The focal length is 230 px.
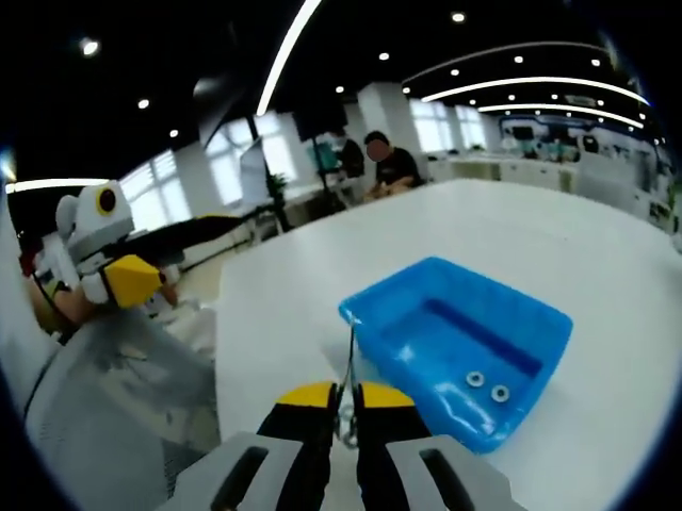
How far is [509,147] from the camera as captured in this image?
3.582 meters

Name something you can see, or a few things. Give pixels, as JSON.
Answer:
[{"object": "tweezers", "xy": [351, 363]}]

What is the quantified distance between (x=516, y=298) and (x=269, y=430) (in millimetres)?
190

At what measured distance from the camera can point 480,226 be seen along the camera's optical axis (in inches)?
16.39

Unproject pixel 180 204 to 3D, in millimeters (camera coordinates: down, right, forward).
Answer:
(-1125, -2759, 2943)

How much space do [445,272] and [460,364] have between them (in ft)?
0.315

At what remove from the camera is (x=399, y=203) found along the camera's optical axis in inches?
28.80

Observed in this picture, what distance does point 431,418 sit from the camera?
0.390 feet

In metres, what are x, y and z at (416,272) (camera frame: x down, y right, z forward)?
(0.000, 0.075, 0.228)

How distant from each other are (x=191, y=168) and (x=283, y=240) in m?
3.625

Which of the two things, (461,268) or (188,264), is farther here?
(188,264)

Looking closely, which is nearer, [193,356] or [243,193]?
[193,356]

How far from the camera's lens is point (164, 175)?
2.626 m

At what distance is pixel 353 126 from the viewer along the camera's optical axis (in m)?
3.784

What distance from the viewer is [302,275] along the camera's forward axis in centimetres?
40.7

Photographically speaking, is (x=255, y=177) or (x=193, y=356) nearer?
(x=193, y=356)

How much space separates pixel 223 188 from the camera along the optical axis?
322.4 centimetres

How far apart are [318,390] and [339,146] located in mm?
2666
